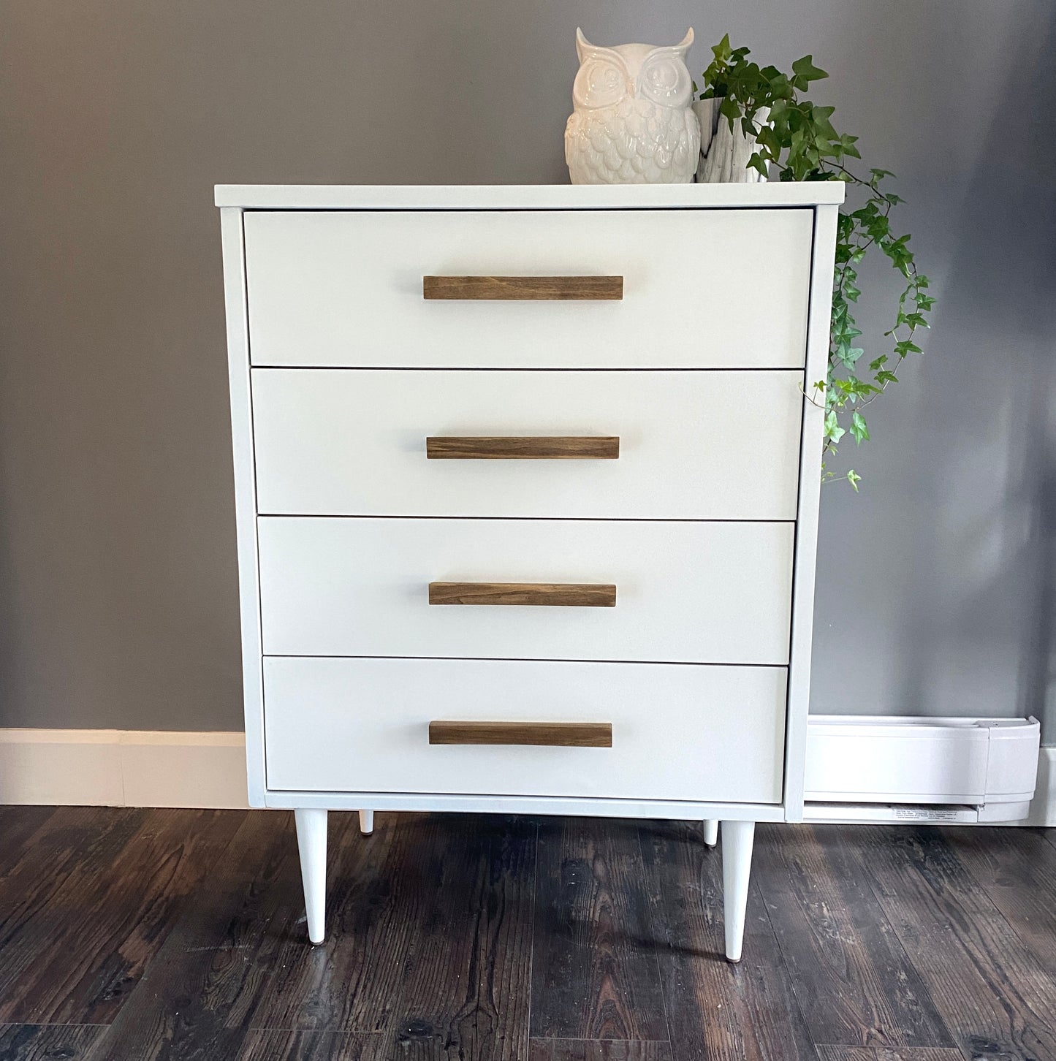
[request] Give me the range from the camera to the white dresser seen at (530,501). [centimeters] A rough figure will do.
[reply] 170 cm
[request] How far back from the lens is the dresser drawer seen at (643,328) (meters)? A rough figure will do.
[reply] 1.65 m
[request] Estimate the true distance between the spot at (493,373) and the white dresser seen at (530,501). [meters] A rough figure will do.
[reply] 0.16 m
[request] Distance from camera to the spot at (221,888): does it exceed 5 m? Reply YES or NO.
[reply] NO
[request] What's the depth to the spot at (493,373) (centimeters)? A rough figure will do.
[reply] 167 cm
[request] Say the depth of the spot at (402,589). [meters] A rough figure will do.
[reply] 1.72 m
